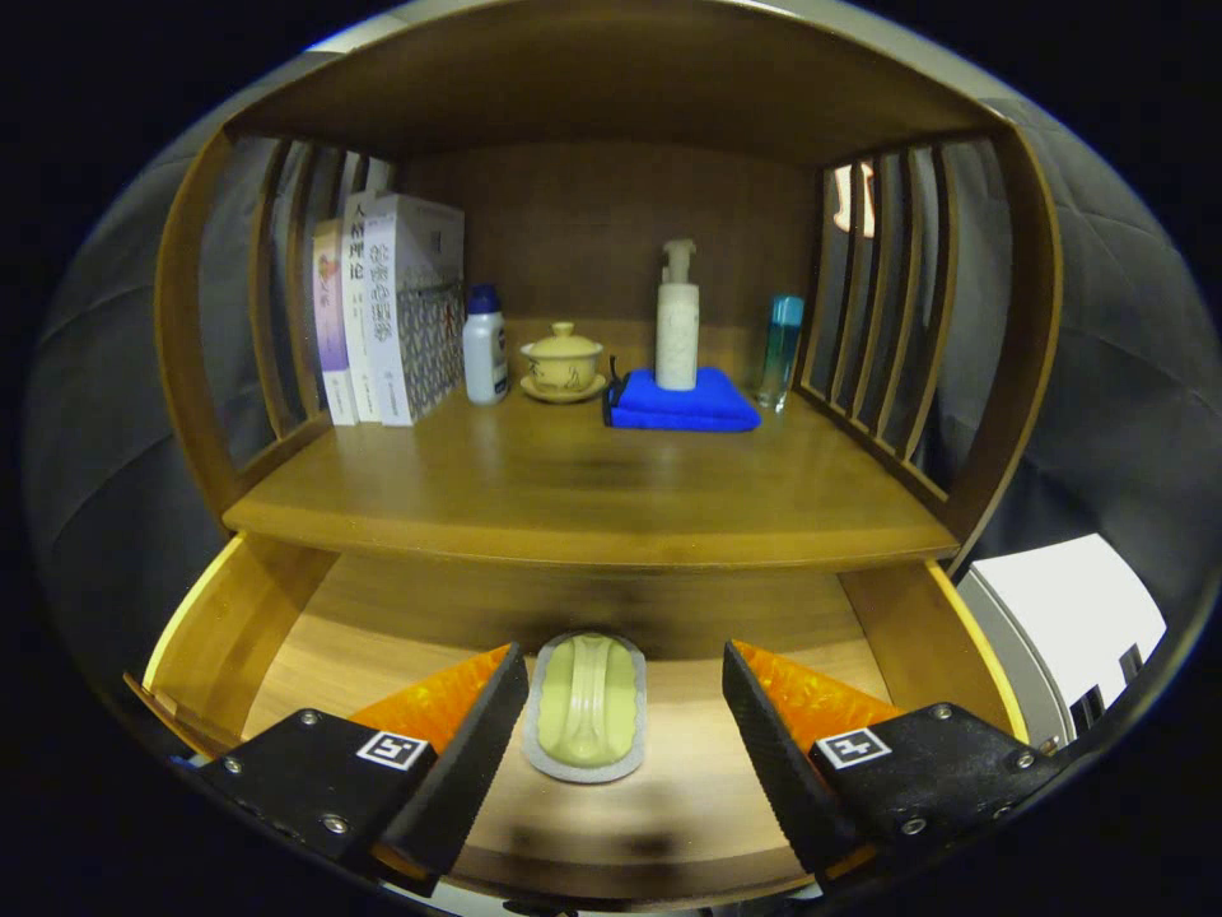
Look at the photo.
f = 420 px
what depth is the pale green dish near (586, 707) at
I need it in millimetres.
around 200 millimetres
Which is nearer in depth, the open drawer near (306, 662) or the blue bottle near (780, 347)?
the open drawer
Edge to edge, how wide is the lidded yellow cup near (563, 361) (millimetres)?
around 75 millimetres
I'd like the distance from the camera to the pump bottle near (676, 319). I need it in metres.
around 0.388 metres
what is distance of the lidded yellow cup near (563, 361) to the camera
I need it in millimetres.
around 371 millimetres
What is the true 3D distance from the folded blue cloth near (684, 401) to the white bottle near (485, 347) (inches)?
around 7.7 inches
